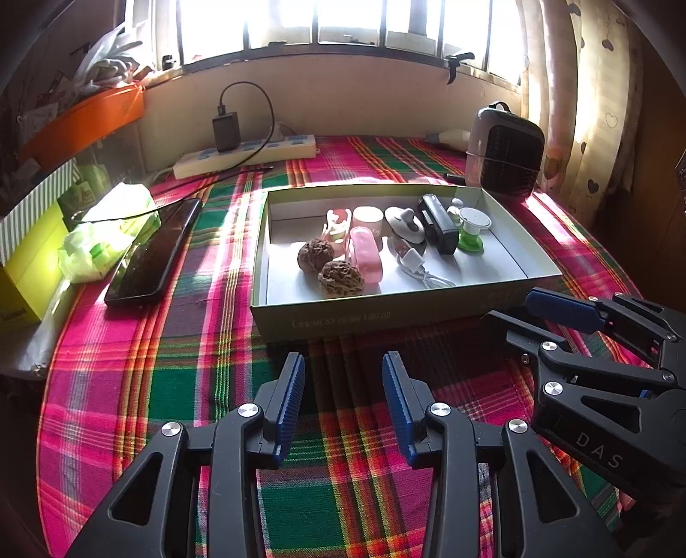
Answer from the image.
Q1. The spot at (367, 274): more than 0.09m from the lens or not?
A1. yes

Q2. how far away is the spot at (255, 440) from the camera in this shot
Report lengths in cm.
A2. 6.8cm or so.

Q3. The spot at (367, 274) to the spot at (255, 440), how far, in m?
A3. Roughly 0.137m in a straight line.

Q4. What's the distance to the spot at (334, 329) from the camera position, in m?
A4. Close to 0.161m.

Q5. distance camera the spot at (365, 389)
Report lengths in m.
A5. The spot at (365, 389) sits about 0.147m away.

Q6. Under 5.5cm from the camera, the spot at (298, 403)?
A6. no

